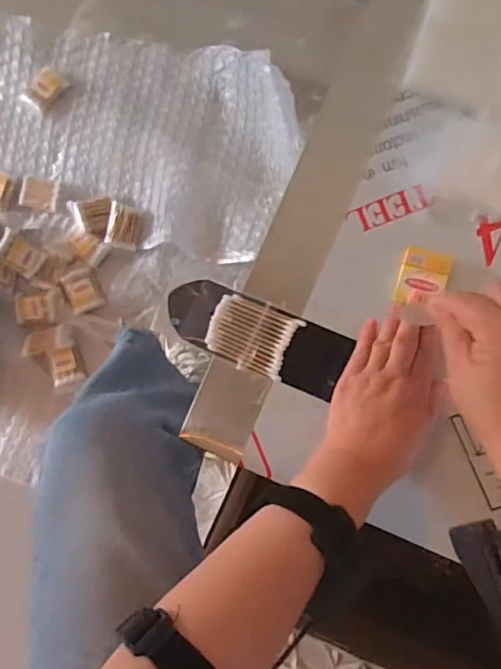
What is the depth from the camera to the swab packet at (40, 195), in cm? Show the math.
Opposite edges: (18, 194), (59, 194)
Real span across the view ≈ 7.3 cm
Span in pixels = 59 − 18 = 41 px
Focal length ≈ 530 px
Distance = focal length × real span ÷ span in pixels = 530 × 7.3 ÷ 41 = 94.4 cm
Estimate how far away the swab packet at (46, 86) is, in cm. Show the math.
Opposite edges: (59, 73), (34, 107)
Real span across the view ≈ 7.7 cm
Span in pixels = √((59 − 34)² + (107 − 73)²) = 42 px
Distance = focal length × real span ÷ span in pixels = 530 × 7.7 ÷ 42 = 97.2 cm
